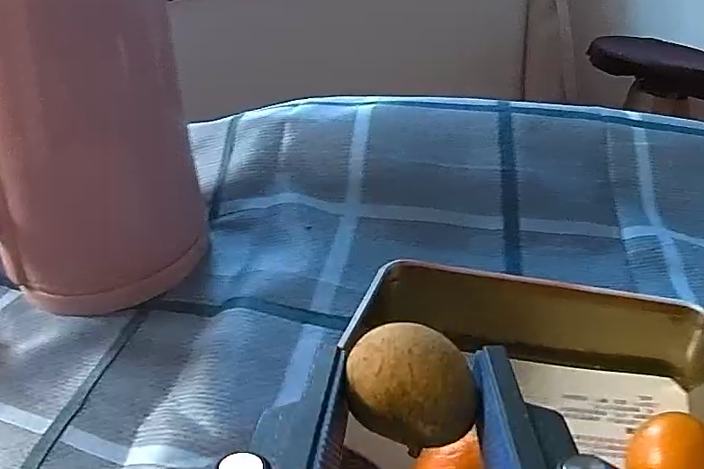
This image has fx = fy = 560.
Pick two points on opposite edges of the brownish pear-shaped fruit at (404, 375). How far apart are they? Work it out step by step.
Real size ≈ 2.7 cm
Edge pixels: (386, 324), (430, 446)
Size in the image = √((430 - 386)² + (446 - 324)²) = 130 px
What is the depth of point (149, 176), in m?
0.284
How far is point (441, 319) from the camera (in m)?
0.264
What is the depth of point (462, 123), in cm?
39.9
